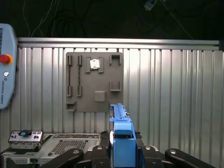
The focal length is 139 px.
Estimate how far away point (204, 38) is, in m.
1.33
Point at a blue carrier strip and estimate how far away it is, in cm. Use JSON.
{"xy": [123, 132], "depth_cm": 13.1}
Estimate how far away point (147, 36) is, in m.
1.32
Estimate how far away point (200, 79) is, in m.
0.52
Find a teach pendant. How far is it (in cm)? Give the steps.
Position in the image: (5, 67)
Endpoints: (9, 24), (9, 104)
Span in pixels = 104 - 24 = 80 px
Physical span: about 27.5 cm
Distance from the camera = focal length * physical span / span in pixels = 139 * 27.5 / 80 = 47.8 cm
